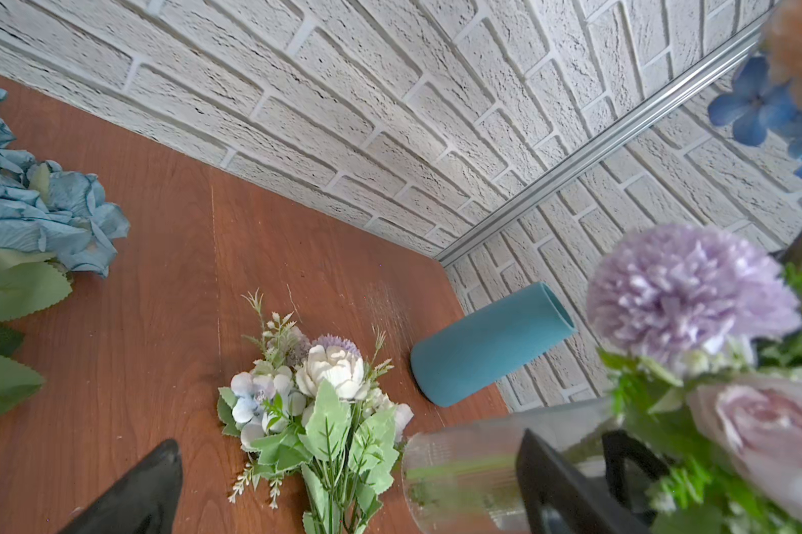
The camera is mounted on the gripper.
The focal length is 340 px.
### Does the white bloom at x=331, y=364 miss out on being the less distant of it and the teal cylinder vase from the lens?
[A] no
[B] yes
[A]

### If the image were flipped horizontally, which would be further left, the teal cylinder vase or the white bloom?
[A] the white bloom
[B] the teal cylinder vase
[B]

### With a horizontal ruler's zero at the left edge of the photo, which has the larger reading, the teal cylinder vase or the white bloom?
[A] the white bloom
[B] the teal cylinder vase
[B]

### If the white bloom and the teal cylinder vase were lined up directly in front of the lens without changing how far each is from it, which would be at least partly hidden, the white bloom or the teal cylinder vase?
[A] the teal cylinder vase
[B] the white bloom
[A]

